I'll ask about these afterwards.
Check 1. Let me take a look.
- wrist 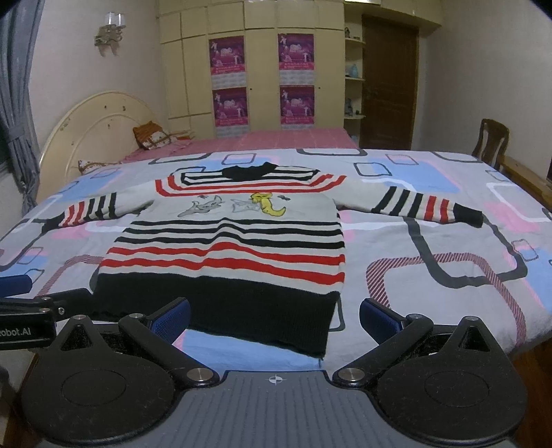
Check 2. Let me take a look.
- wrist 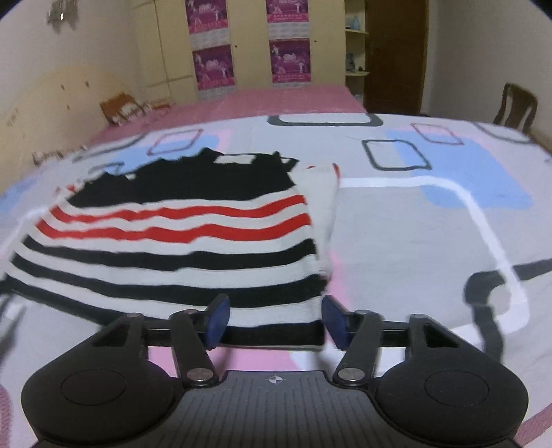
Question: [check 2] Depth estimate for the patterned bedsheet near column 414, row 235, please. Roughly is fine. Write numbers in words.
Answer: Twenty-five centimetres

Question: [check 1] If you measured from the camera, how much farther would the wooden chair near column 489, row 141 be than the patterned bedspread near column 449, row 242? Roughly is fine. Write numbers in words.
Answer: One hundred twenty-five centimetres

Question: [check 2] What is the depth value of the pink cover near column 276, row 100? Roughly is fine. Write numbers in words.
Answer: One hundred forty-nine centimetres

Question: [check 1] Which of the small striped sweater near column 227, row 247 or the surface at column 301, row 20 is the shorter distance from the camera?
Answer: The small striped sweater near column 227, row 247

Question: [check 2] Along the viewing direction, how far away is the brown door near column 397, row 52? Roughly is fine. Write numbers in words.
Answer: Two hundred fifteen centimetres

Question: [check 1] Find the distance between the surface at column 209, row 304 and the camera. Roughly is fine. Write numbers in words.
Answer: Thirty-one centimetres

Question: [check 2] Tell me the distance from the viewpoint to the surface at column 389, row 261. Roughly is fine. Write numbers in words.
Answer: Twenty-two centimetres

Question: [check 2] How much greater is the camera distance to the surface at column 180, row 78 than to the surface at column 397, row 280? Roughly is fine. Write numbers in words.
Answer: One hundred eighty-seven centimetres

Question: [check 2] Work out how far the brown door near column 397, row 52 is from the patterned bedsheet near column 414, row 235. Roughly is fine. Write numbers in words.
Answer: Three hundred twelve centimetres

